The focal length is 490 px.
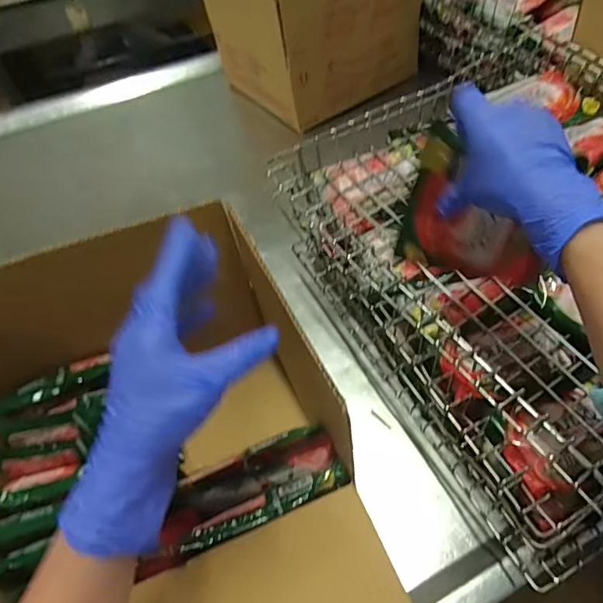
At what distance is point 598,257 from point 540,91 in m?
0.440

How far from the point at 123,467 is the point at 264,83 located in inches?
31.33

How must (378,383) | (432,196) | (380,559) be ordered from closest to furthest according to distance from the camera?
(380,559), (432,196), (378,383)

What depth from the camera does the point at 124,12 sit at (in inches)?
60.03

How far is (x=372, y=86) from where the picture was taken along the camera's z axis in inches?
36.65

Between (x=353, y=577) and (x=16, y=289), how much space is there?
37.8 cm

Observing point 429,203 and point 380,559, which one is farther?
point 429,203

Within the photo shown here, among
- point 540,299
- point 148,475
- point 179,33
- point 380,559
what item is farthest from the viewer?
point 179,33

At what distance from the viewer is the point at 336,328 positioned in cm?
65.3

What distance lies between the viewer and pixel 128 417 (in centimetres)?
28.9

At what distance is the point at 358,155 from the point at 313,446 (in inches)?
14.62

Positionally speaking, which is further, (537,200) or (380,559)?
(380,559)

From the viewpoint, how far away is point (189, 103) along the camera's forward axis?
104.4cm

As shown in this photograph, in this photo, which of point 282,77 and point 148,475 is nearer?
point 148,475

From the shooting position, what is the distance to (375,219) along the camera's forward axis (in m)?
0.593

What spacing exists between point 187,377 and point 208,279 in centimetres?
8.5

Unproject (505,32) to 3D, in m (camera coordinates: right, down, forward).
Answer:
(0.333, -0.432, 0.799)

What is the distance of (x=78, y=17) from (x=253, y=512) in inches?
56.47

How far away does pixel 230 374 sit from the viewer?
297 millimetres

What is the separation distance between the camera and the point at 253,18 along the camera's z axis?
2.712 ft

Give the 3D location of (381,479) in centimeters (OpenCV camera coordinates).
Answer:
(12.9, 28.4, 75.0)

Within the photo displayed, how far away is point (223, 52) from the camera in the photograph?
991 millimetres

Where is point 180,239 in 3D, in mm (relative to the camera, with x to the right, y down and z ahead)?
(-71, -36, 316)
